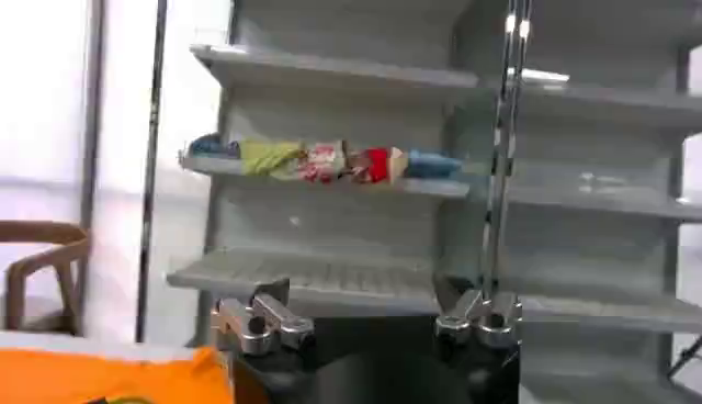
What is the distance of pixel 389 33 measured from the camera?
1.45 meters

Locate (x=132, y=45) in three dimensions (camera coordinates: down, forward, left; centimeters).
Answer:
(-75.6, 166.6, 103.5)

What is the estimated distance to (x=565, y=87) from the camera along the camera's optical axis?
3.401 ft

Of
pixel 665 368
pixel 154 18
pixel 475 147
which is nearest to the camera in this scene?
pixel 475 147

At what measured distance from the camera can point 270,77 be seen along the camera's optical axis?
4.112 ft

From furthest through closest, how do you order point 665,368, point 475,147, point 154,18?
point 154,18 > point 665,368 > point 475,147

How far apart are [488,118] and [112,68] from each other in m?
1.69

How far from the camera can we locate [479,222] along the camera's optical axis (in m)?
1.04

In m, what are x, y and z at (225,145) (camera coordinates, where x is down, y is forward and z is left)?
(-0.204, 1.169, 0.419)

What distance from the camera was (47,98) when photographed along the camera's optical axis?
66.72 inches

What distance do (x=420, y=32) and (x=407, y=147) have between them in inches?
18.28

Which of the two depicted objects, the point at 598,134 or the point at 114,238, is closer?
the point at 598,134

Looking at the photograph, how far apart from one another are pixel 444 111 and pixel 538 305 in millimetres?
774

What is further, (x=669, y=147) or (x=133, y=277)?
(x=133, y=277)

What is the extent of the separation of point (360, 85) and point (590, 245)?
1.02 meters

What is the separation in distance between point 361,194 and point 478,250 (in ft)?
1.86

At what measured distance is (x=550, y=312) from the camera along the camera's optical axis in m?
1.10

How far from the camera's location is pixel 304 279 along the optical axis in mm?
1206

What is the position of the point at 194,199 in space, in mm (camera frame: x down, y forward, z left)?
(-35, 1305, 579)

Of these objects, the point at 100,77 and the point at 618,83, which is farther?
the point at 100,77

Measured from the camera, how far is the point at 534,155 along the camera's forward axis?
1215 millimetres

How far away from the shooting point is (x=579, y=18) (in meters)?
1.08

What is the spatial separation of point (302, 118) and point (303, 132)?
57mm
